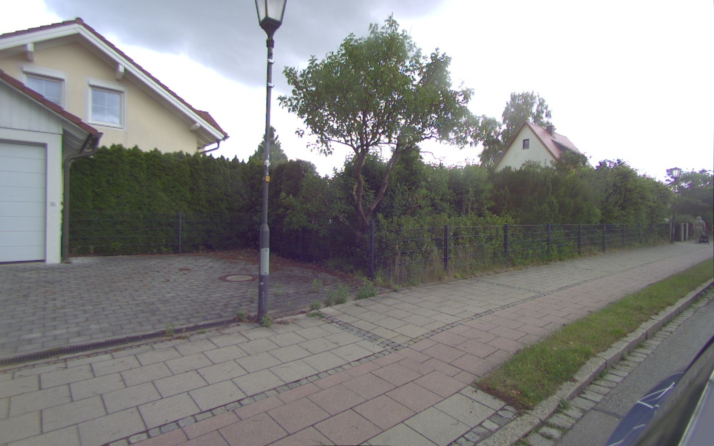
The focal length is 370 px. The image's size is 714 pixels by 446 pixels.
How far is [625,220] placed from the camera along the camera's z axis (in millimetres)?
15997

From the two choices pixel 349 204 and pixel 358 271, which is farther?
pixel 349 204

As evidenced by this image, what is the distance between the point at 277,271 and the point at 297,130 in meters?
3.14

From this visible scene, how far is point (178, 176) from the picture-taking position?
10.2m

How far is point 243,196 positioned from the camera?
11415 mm

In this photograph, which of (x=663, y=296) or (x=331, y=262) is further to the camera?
(x=331, y=262)

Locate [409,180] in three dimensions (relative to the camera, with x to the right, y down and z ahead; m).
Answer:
(1.36, -0.87, 8.76)

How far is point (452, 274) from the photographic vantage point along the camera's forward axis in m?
7.69

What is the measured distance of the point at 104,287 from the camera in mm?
5882

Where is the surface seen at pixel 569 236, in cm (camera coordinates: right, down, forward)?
(737, 58, 1255)

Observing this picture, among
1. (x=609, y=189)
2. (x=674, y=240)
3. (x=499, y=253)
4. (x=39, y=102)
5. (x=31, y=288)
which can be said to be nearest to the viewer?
(x=31, y=288)

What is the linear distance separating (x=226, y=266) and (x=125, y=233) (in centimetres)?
316

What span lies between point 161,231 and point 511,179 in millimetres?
10749

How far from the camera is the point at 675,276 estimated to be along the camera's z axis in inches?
334

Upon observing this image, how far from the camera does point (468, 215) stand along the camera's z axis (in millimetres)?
10728

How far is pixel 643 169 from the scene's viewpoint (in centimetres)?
1946

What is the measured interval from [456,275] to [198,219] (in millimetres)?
7145

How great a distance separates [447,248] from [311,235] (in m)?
3.25

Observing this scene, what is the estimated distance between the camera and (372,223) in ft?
28.2

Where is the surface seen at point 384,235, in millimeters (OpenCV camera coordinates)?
(650, 333, 7412)

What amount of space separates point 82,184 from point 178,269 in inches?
141

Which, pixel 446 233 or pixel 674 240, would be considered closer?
pixel 446 233

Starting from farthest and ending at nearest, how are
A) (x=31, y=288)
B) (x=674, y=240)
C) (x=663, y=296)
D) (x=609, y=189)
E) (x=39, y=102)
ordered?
(x=674, y=240), (x=609, y=189), (x=39, y=102), (x=663, y=296), (x=31, y=288)
